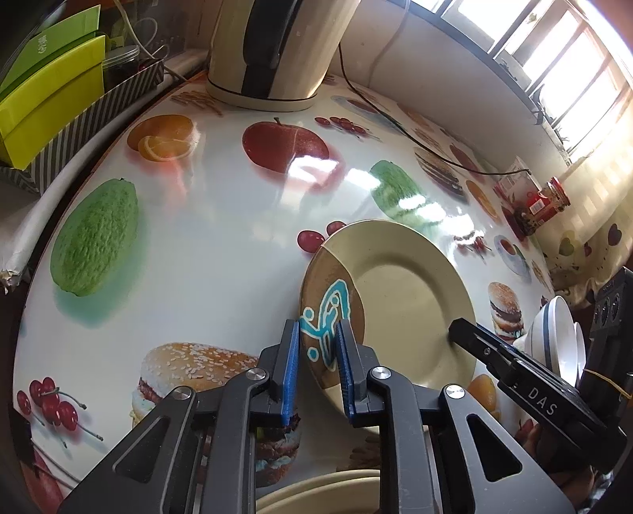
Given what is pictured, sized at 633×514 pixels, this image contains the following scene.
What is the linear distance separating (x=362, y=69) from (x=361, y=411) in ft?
1.692

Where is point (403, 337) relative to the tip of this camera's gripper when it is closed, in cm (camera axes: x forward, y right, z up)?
(1.8, 5.9, -1.4)

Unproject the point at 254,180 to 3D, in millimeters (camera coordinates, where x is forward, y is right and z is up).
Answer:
(174, -46, 65)

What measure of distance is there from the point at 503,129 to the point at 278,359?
0.659 metres

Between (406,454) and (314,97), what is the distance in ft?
1.081

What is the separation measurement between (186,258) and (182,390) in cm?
8.8

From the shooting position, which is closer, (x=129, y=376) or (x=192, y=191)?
(x=129, y=376)

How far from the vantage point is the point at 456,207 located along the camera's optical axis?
269 mm

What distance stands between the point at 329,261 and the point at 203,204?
94 millimetres

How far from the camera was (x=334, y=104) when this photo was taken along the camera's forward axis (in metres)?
0.285

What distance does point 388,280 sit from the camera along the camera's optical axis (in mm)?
161

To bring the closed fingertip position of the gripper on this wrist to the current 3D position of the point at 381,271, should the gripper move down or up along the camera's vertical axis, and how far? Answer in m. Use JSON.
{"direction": "up", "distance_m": 0.030}

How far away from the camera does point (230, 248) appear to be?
145mm

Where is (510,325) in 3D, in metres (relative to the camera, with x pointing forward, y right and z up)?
(0.215, 0.234, -0.072)

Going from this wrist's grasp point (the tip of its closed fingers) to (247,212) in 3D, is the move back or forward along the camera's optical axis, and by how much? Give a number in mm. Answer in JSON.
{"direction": "forward", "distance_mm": 30}

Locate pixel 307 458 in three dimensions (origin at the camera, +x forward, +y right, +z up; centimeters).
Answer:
(10.5, -0.4, -10.9)

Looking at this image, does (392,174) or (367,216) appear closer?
(367,216)

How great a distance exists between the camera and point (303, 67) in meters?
0.189

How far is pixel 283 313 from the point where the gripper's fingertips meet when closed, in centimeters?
2.1

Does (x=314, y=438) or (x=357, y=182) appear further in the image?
(x=357, y=182)

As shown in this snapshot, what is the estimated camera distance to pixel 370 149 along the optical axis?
25.2 cm

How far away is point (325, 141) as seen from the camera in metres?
0.229

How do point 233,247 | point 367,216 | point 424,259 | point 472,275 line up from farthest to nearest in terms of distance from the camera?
point 472,275, point 367,216, point 424,259, point 233,247

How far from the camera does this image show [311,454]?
0.351 ft

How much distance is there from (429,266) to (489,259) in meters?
0.155

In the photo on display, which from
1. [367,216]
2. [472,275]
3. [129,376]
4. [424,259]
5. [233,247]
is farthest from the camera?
[472,275]

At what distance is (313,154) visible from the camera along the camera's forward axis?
0.697 ft
